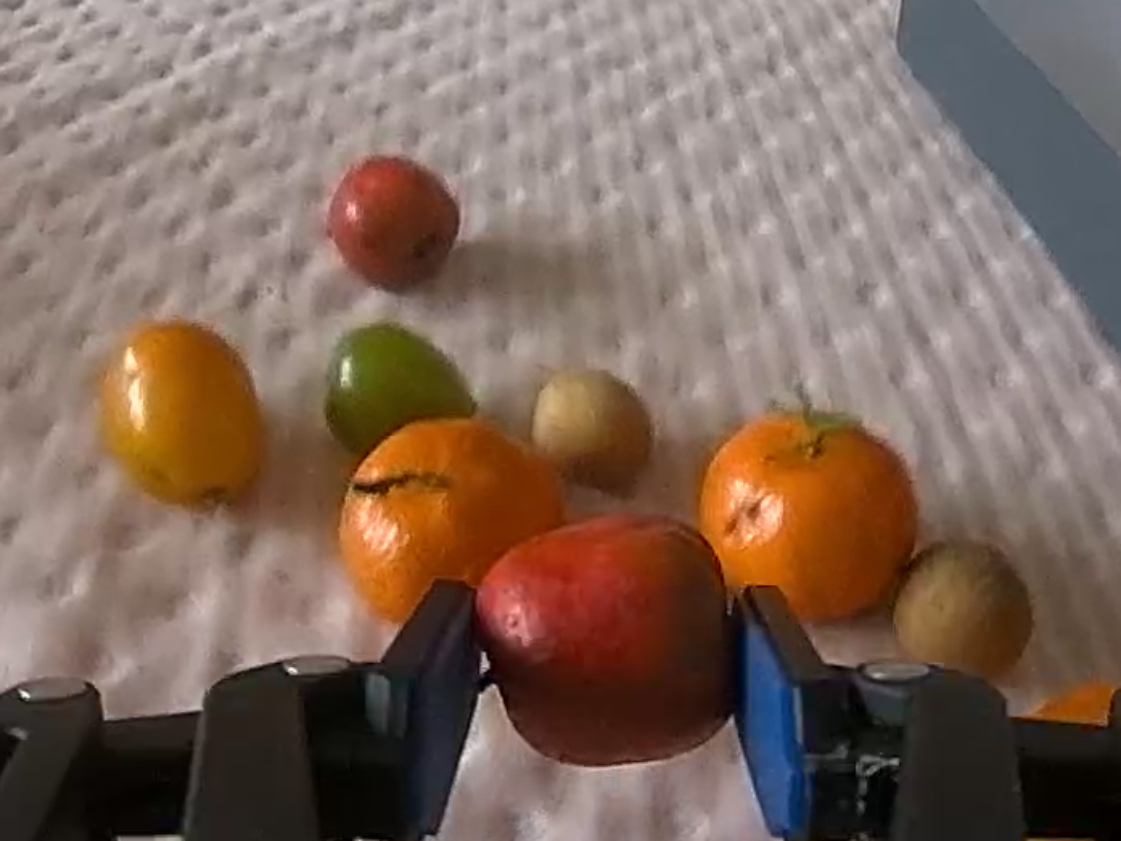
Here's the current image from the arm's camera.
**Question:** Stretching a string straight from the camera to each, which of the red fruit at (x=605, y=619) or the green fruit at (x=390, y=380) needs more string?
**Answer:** the green fruit

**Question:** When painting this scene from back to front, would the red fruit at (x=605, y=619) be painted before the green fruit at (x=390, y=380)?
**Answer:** no

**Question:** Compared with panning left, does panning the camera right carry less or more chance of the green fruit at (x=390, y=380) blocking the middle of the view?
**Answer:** less

